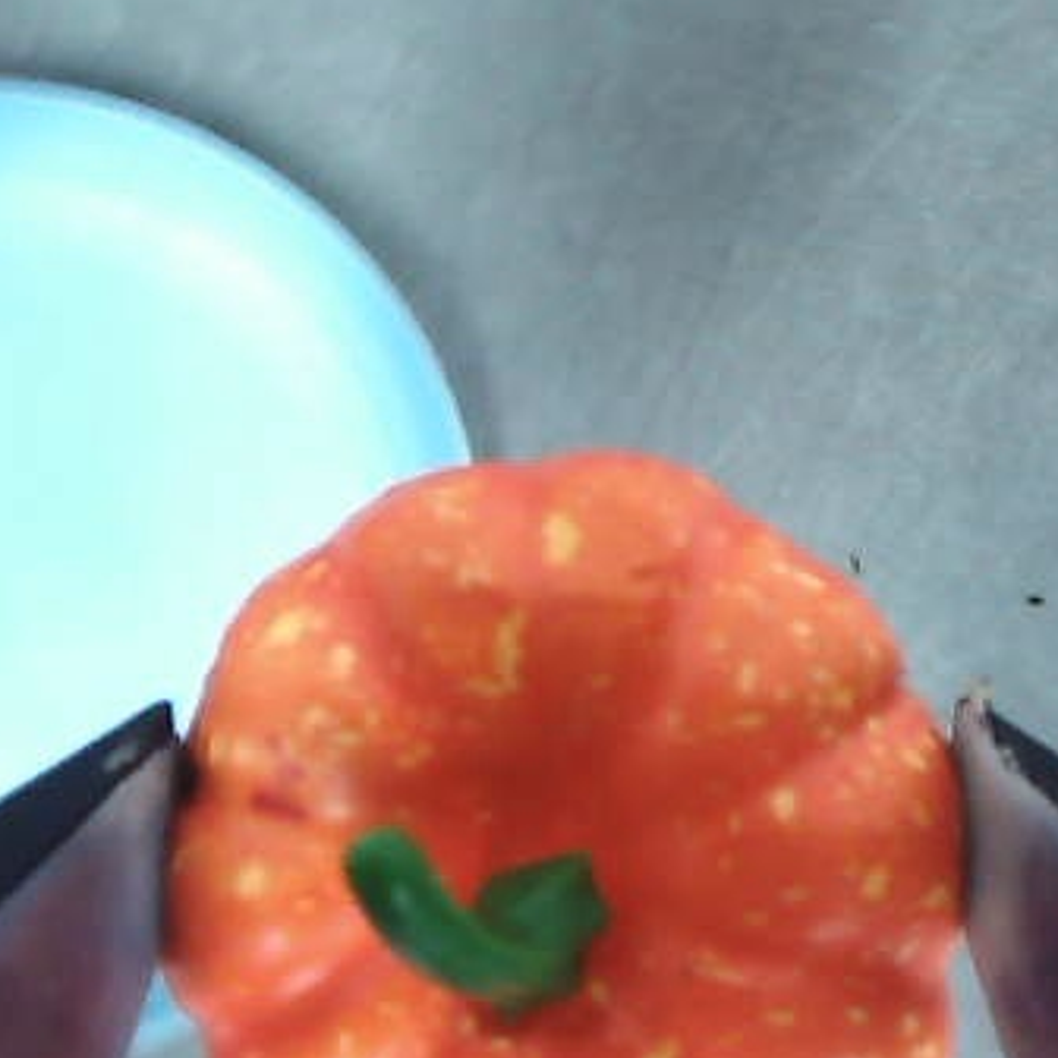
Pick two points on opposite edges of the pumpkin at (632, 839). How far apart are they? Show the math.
Actual size ≈ 6.9 cm
Opposite edges: (177, 839), (958, 839)
Size in pixels = 958 − 177 = 781 px
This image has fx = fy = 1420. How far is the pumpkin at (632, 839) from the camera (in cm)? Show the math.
Distance from the camera = focal length × actual size ÷ size in pixels = 1420 × 6.9 ÷ 781 = 12.5 cm
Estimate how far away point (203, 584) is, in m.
0.324
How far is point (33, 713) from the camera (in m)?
0.315
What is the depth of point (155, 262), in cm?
32.0
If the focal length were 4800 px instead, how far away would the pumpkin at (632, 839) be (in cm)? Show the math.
Distance from the camera = focal length × actual size ÷ size in pixels = 4800 × 6.9 ÷ 781 = 42.4 cm
